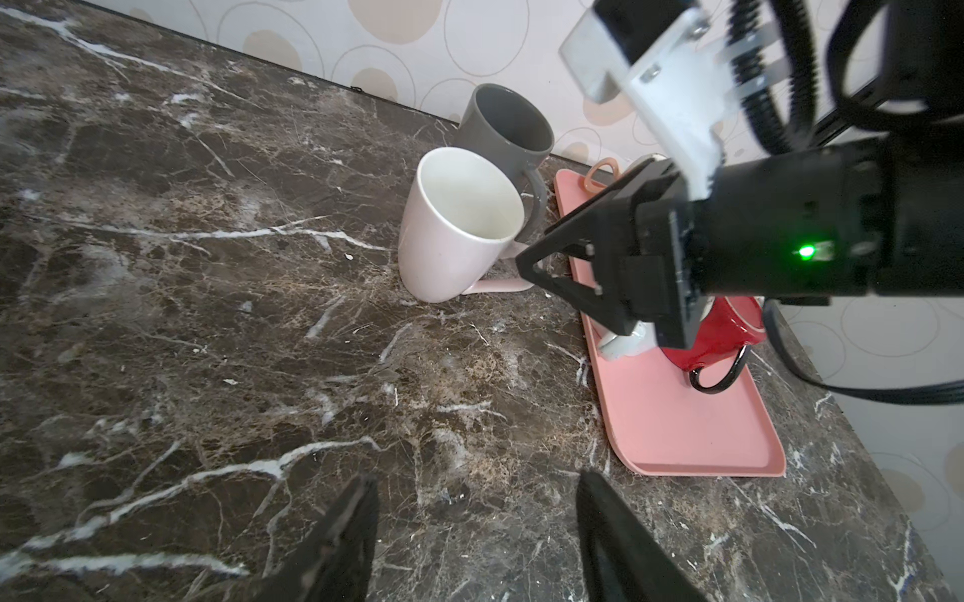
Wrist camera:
Question: Suppose each object is pasted where the other one was. Is the red mug at (731, 329) now to the left or right of the grey mug at (500, 116)?
Answer: left

Question: To drag the red mug at (731, 329) away from the grey mug at (500, 116), should I pull it rightward in the picture?
Answer: yes

Question: If a hook dragged the pink tray at (684, 431) horizontally until it reached the nearer side edge of the picture, would it move left or right?
Answer: right

